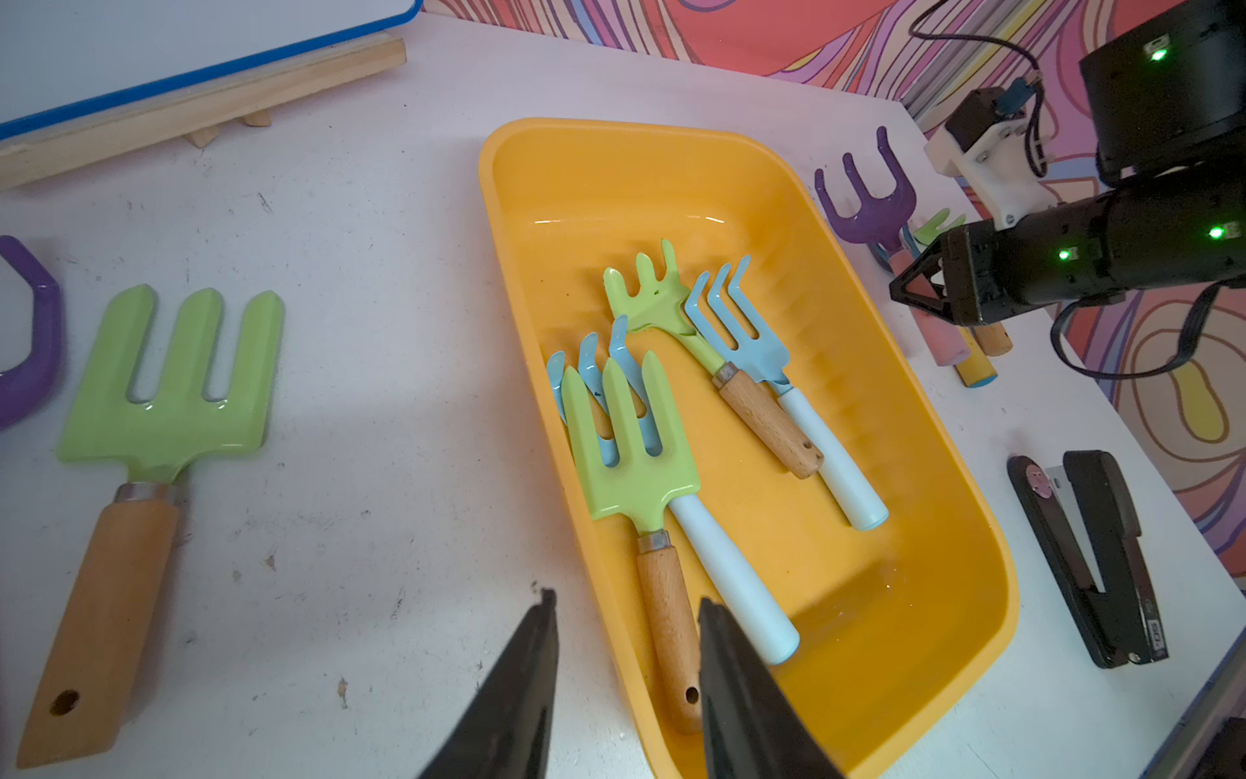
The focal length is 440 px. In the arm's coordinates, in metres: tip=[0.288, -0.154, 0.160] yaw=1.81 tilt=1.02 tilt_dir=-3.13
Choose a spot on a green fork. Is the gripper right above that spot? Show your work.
Green fork: at (158, 433)
Going straight down, the gripper lands at: (525, 638)
Error right in the picture ~ -0.174 m
Error up in the picture ~ 0.076 m
Picture right, in the arm's axes = (cos(yaw), sin(yaw)) = (cos(1.81), sin(1.81)) = (-0.237, 0.972)
Picture up, in the arm's axes = (-sin(yaw), cos(yaw)) = (-0.972, -0.237)
Move = error right * picture right + error up * picture up = -0.174 * (-0.237, 0.972) + 0.076 * (-0.972, -0.237) = (-0.033, -0.187) m
Target = tip + move = (0.288, -0.154) + (-0.033, -0.187) = (0.255, -0.341) m
Distance to move = sqrt((-0.033)**2 + (-0.187)**2) = 0.190 m
Lined up (within 0.02 m)? 0.190 >= 0.02, so no
